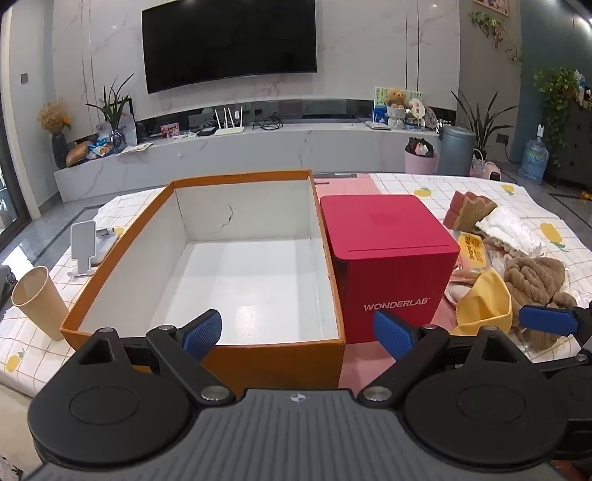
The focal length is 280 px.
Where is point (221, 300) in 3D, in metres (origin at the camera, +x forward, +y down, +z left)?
(0.327, 0.064, 0.092)

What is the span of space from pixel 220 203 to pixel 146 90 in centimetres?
182.9

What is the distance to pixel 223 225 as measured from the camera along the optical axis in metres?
0.41

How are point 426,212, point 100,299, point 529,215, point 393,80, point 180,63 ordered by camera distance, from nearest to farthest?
point 100,299 < point 426,212 < point 529,215 < point 180,63 < point 393,80

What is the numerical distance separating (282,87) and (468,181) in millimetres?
1457

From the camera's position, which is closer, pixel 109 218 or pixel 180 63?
pixel 109 218

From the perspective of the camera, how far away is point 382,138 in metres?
1.65

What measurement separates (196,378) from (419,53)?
220.3 cm

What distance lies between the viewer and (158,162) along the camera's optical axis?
1.64 metres

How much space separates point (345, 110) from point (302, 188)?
5.548 feet

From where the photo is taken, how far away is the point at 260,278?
1.161ft

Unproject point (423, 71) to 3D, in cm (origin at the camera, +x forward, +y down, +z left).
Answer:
(156.5, -128.1, -91.2)

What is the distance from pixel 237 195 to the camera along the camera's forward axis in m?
0.39

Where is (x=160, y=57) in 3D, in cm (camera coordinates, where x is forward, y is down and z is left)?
(134.2, -126.4, 90.6)

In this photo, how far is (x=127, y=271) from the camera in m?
0.26

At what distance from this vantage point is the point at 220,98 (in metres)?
1.65

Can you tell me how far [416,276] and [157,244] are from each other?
11.92 inches

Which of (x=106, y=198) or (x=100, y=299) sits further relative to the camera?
(x=106, y=198)

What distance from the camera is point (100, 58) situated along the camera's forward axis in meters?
1.28

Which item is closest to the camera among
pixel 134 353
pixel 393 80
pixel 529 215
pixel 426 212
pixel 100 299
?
pixel 134 353

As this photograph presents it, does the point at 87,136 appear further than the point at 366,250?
Yes

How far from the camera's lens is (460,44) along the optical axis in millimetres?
1396

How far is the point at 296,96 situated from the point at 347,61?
43.4 cm
